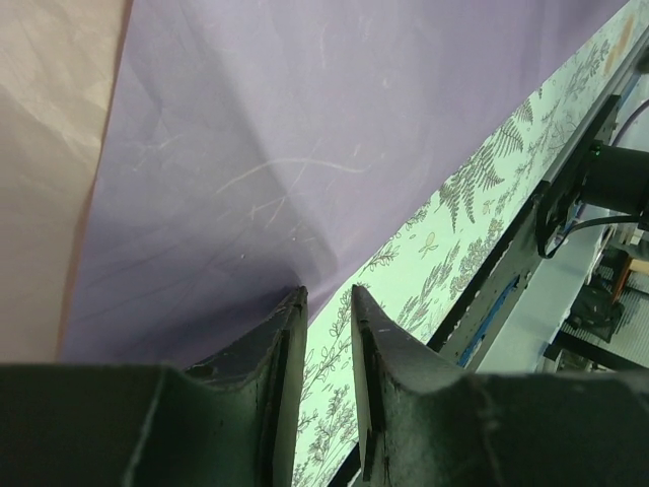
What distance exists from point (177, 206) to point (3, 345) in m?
0.047

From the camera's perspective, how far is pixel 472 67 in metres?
0.187

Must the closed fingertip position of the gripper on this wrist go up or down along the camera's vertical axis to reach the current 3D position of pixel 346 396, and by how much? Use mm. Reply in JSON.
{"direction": "down", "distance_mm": 62}

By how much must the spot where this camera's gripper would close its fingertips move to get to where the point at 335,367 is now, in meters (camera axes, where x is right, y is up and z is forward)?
(0.004, -0.040, 0.043)

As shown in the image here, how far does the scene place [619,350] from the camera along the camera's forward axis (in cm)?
367.6

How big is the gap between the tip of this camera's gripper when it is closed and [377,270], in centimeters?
4.8

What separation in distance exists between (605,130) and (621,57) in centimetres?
7.5

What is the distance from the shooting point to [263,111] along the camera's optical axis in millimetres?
110

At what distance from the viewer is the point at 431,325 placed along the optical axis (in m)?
0.270

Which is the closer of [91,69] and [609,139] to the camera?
[91,69]

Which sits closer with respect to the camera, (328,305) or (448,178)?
(328,305)

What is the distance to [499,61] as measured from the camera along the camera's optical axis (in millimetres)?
204

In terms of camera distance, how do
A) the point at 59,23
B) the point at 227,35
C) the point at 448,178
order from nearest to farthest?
the point at 59,23
the point at 227,35
the point at 448,178

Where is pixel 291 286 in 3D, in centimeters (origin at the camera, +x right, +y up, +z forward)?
(-1.4, -1.5, 14.7)

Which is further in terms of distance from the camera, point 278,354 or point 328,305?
point 328,305

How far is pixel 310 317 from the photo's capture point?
16.2 centimetres

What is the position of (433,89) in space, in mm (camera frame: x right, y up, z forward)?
(44, 66, 169)

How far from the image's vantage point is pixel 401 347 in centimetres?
8.8

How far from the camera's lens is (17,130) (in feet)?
0.238

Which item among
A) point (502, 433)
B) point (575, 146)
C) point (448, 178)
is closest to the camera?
point (502, 433)

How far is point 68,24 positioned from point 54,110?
1.6 cm

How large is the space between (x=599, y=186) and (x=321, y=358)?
1.201 ft

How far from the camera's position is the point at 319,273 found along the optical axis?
6.17 inches

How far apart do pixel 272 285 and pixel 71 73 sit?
3.32 inches

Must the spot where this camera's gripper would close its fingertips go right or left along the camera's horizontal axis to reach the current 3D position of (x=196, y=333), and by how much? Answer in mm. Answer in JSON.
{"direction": "left", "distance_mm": 39}

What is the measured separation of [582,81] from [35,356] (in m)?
0.415

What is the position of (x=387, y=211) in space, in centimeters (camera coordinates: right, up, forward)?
(2.5, 1.5, 17.6)
